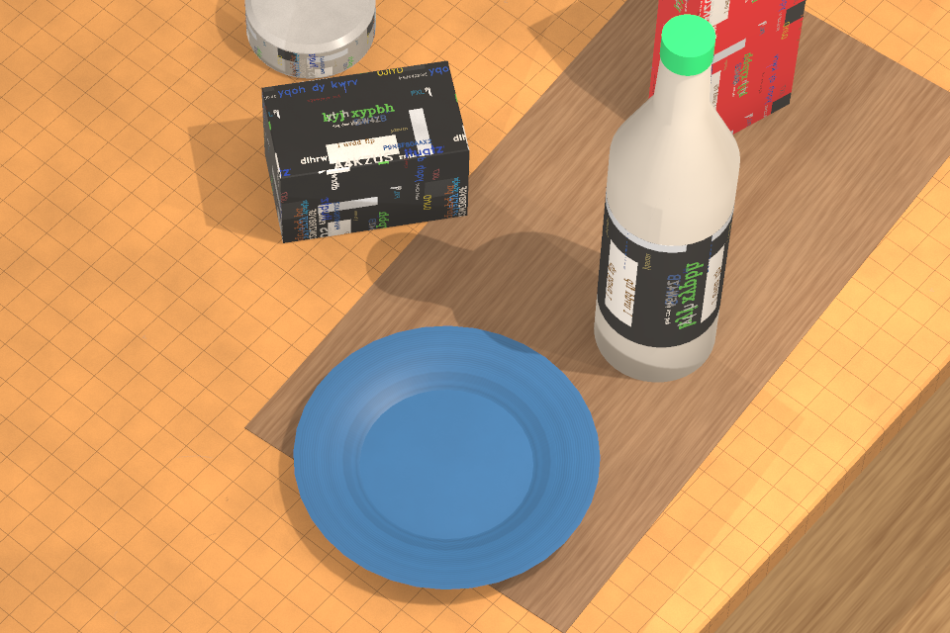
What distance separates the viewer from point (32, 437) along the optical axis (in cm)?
217.5

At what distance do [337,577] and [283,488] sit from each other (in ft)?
0.229

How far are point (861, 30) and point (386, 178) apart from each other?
1.169 ft

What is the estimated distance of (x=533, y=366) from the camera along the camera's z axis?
2.193m

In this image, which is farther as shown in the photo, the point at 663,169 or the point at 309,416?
the point at 309,416

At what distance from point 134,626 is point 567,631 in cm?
25.6

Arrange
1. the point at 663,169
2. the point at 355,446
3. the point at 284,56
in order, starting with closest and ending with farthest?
the point at 663,169 → the point at 355,446 → the point at 284,56

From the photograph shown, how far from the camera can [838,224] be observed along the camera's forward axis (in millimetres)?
2272

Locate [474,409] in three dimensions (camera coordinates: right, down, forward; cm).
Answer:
(0.0, 5.7, 218.6)

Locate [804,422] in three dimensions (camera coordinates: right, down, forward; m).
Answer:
(0.202, 0.065, 2.192)

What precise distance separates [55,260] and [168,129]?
0.123m

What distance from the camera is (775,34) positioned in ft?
7.351

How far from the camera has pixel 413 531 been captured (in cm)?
213.9

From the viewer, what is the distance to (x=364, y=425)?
217.7cm

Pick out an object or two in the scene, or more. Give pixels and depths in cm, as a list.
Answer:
- plate (446, 457): 216.7 cm

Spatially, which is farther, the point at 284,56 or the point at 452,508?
the point at 284,56

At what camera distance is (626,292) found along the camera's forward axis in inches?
84.02

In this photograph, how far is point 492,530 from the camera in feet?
7.019
